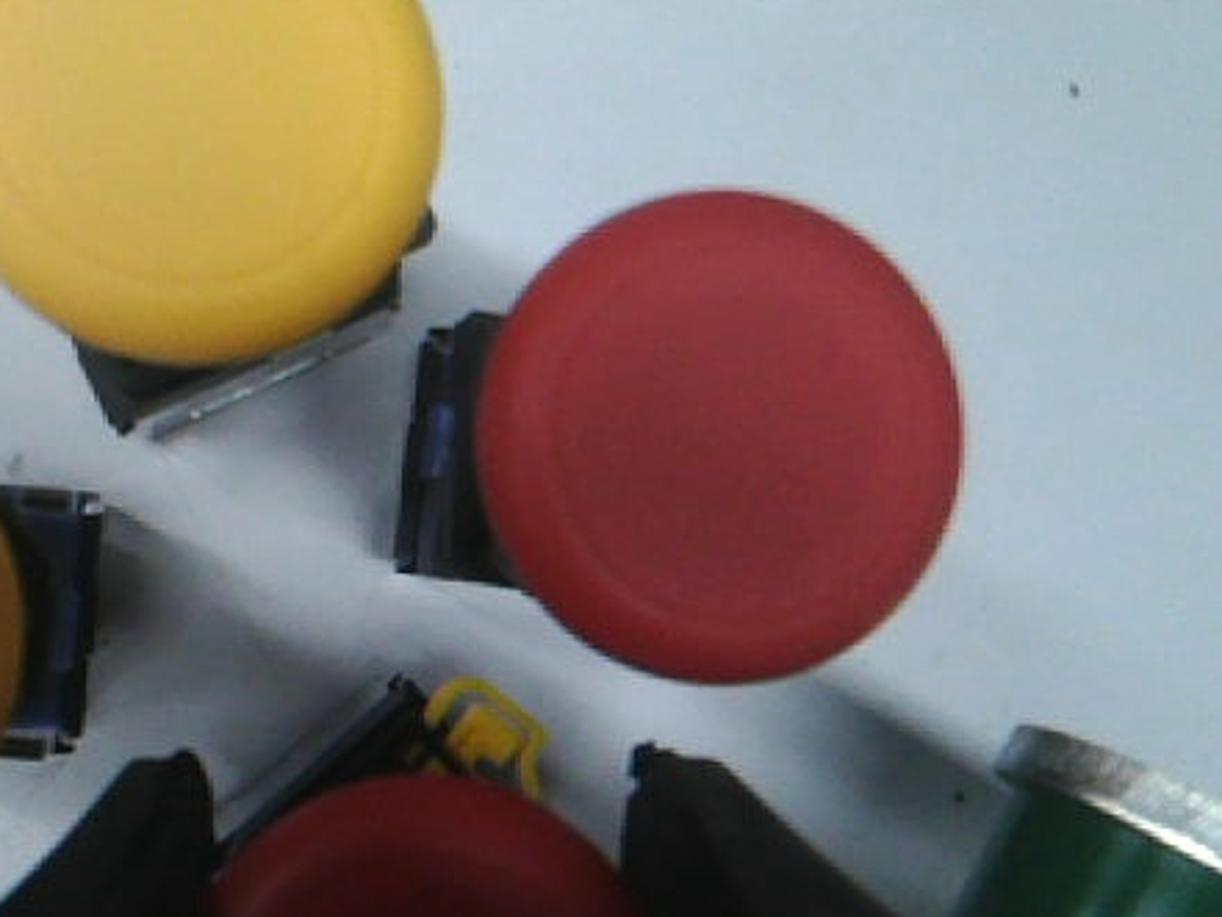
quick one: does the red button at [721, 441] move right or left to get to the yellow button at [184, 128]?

left

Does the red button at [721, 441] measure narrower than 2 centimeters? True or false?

false

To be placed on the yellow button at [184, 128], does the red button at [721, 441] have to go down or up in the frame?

up

